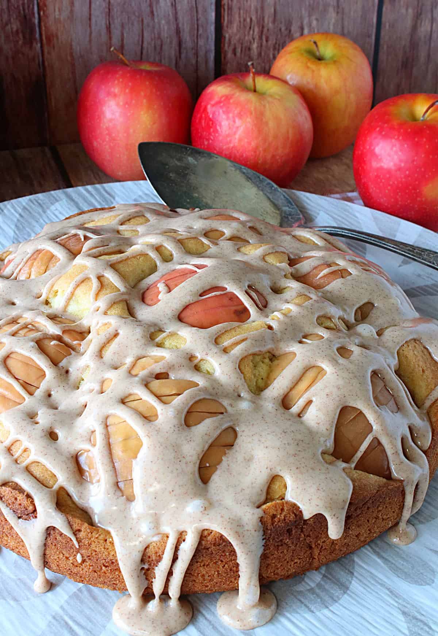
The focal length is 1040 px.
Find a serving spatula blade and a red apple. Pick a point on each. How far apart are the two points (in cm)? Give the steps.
Serving spatula blade: at (213, 183), depth ≈ 61.5 cm
Red apple: at (131, 112), depth ≈ 64.1 cm
Gap across the image ≈ 6.9 cm
Depth gap = 64.1 - 61.5 = 2.6 cm
Total distance = sqrt(gap across the image^2 + depth gap^2) = sqrt(6.9^2 + 2.6^2) = 7.4 cm
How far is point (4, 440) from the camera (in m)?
0.439
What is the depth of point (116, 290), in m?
0.479
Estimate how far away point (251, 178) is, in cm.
61.8
